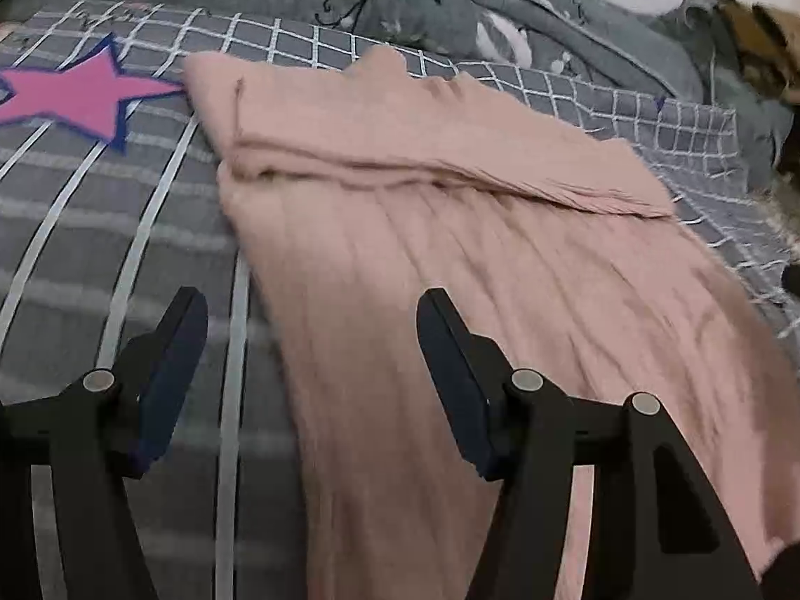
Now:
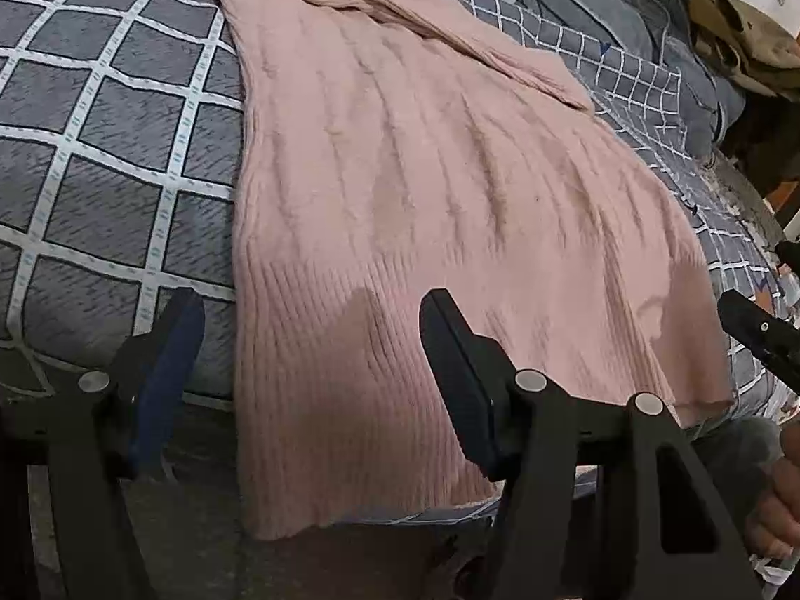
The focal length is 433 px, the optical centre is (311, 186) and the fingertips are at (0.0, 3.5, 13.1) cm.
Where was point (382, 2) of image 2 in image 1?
[445, 168]
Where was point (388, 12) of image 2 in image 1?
[453, 177]
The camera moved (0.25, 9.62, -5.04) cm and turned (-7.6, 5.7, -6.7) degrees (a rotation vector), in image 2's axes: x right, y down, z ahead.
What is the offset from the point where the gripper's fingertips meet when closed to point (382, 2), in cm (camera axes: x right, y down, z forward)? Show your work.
In image 1: (445, 168)
Lens distortion: too large to triangulate
Depth by eye ≈ 27.9 cm
Right of the camera ≈ 4.9 cm
Down from the camera ≈ -12.8 cm
From the fingertips = (right, down, depth) - fingertips = (4.9, -12.8, 27.9) - (0.0, 3.5, 13.1) = (4.9, -16.3, 14.8) cm
Is that point where the fingertips would close? no
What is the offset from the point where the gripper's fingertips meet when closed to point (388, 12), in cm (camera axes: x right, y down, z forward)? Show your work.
In image 1: (453, 177)
Lens distortion: too large to triangulate
Depth by eye ≈ 28.8 cm
Right of the camera ≈ 5.5 cm
Down from the camera ≈ -12.4 cm
From the fingertips = (right, down, depth) - fingertips = (5.5, -12.4, 28.8) - (0.0, 3.5, 13.1) = (5.5, -15.9, 15.7) cm
Is that point where the fingertips would close? no
